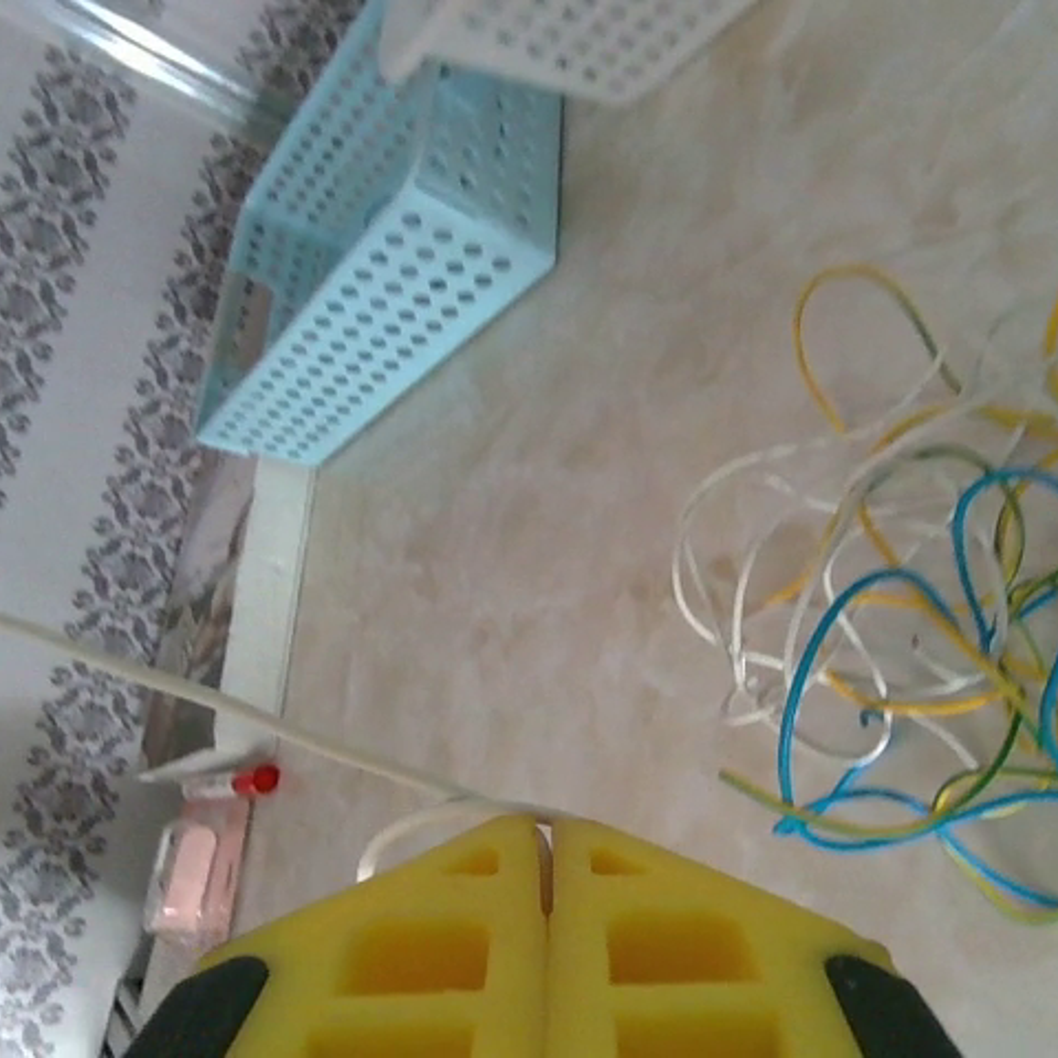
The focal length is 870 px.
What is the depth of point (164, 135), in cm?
73.7
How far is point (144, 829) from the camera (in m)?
0.674
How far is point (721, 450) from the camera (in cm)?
28.2
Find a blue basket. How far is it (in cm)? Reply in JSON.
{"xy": [400, 214], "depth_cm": 36.3}
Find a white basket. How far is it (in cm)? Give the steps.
Position in the image: (591, 49)
Endpoints: (380, 51), (693, 51)
Apparent size = 693 − 380 = 313 px
Real size ≈ 12.4 cm
Distance from the camera = focal length × real size ÷ apparent size = 870 × 12.4 ÷ 313 = 34.5 cm
